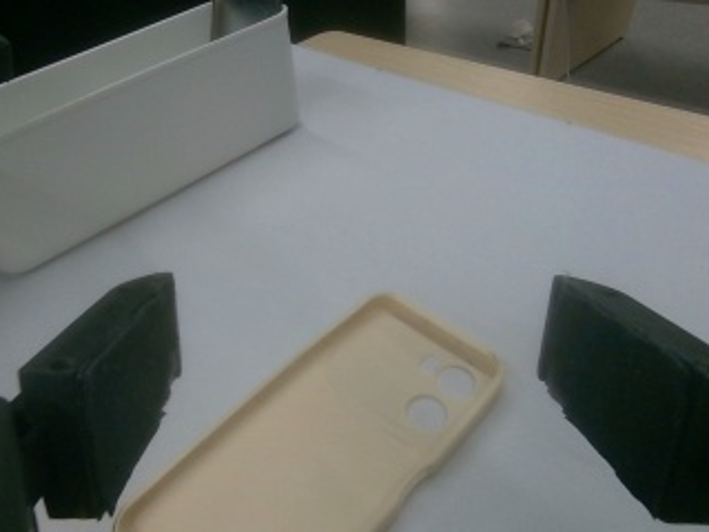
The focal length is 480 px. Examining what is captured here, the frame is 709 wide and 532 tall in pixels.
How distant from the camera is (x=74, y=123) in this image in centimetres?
28.7

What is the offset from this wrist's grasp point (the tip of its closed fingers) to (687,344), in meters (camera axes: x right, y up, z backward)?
(0.048, -0.003, 0.040)

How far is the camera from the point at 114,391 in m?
0.066

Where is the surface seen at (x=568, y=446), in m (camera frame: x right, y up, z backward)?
(0.086, -0.073, -0.200)

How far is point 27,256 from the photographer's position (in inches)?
12.15

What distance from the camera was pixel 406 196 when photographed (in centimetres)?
33.0

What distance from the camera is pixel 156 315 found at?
0.082 m

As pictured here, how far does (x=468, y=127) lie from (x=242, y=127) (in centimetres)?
17.7

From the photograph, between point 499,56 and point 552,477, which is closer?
point 552,477

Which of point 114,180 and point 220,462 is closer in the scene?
point 220,462

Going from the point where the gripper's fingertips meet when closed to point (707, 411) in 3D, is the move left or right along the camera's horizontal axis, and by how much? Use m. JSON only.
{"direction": "right", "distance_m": 0.046}

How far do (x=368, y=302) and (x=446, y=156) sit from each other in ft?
0.507

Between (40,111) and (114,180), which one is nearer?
(114,180)

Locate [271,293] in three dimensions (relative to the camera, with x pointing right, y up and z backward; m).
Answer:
(-0.049, -0.016, -0.278)

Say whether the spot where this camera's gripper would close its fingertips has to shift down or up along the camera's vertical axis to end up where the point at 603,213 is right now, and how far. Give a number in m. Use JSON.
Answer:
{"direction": "up", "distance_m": 0.039}

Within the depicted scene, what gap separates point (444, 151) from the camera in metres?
0.362

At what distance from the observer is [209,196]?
357mm

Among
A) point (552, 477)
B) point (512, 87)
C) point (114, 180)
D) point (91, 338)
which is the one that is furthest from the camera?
point (512, 87)

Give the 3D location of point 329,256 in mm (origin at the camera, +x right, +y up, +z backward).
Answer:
(-16, 6, -295)

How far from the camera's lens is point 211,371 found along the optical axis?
0.244 m

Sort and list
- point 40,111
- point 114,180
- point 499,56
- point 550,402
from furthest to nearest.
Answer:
point 499,56
point 40,111
point 114,180
point 550,402

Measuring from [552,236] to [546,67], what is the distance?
168.5cm

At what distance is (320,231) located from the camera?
0.314 meters

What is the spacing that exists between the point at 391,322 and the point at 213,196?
0.183 m

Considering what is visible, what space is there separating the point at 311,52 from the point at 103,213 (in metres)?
0.314

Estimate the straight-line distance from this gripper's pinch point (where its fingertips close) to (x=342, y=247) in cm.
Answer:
18.9

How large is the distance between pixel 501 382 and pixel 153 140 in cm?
27.2
